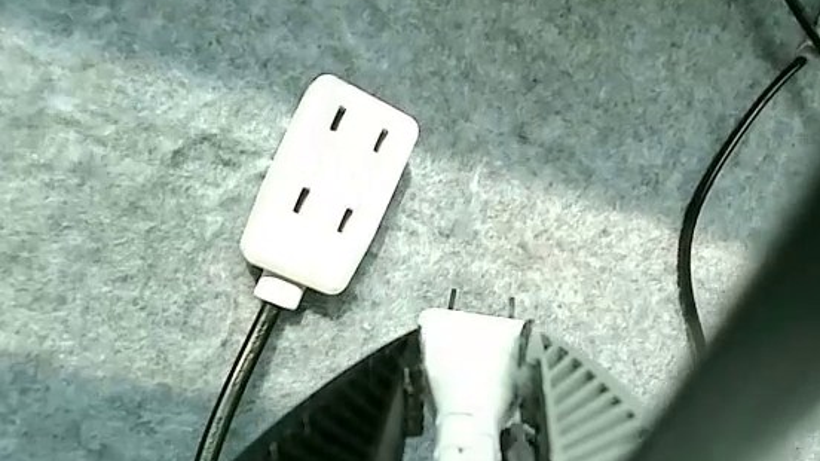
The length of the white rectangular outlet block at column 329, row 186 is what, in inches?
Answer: roughly 2.2 inches
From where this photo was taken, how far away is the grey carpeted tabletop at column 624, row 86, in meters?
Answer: roughly 0.225 meters
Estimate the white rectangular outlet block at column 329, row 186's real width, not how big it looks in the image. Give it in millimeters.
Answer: roughly 34 millimeters
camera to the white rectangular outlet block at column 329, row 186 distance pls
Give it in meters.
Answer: roughly 0.190 meters
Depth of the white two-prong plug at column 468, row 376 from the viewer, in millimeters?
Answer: roughly 129 millimeters
